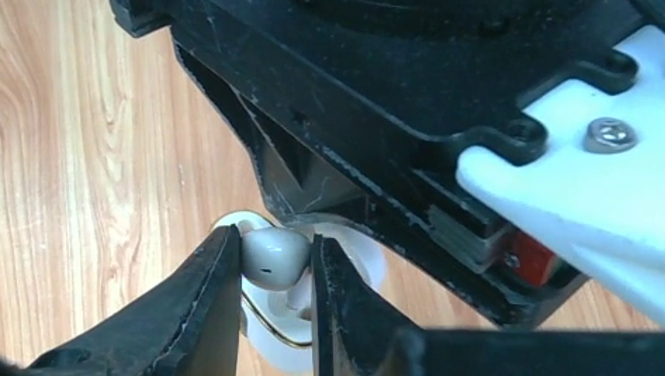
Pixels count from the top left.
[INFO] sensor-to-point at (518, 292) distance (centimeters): 8.4
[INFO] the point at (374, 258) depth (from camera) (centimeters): 17.6
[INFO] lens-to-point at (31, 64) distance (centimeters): 35.0
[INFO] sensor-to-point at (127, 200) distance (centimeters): 33.8
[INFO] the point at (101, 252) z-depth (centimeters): 32.9
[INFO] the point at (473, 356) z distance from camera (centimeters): 3.5
